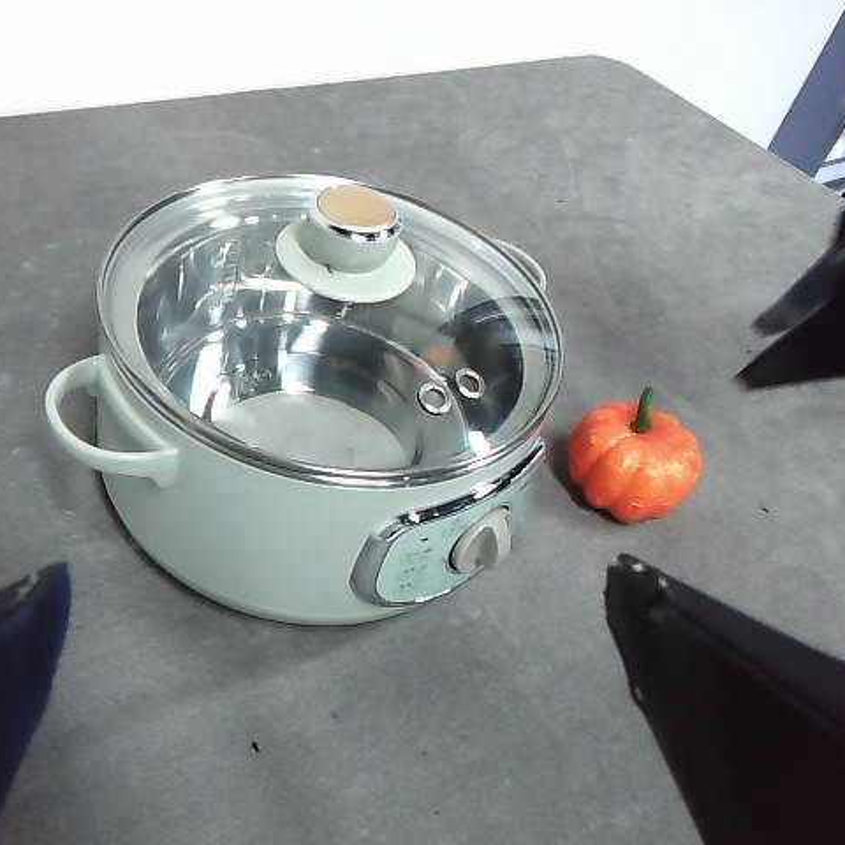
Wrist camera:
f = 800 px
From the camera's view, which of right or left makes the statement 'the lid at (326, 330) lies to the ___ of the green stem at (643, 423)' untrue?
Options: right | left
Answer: right
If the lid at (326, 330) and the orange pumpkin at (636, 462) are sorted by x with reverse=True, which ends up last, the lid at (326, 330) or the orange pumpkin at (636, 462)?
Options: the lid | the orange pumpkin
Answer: the lid
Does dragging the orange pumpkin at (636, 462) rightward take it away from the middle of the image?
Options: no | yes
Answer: yes
